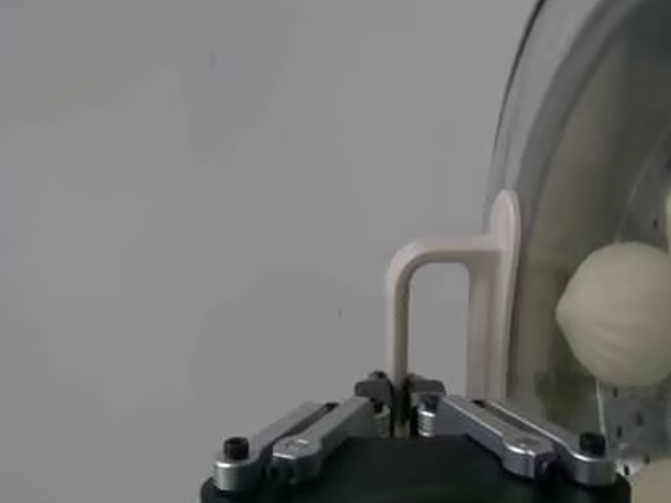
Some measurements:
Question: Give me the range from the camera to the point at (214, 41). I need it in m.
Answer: 0.484 m

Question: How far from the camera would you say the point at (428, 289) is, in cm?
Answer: 52.1 cm

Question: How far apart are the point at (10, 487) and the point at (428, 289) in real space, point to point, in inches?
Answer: 18.9 in

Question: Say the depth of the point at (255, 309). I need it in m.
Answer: 0.530 m

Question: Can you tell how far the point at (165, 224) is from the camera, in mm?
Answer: 518 mm

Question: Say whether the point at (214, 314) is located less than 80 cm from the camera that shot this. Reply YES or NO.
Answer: YES

